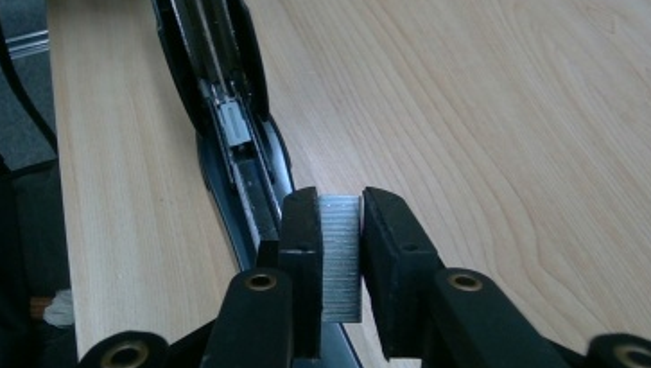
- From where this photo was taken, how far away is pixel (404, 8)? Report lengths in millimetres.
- 322 millimetres
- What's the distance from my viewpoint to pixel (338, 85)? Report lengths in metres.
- 0.282 metres
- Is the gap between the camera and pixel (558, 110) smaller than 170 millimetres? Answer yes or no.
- no
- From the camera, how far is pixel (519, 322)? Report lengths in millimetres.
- 60 millimetres
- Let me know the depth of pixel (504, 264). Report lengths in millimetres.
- 222 millimetres
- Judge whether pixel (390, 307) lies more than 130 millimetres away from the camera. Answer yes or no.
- no
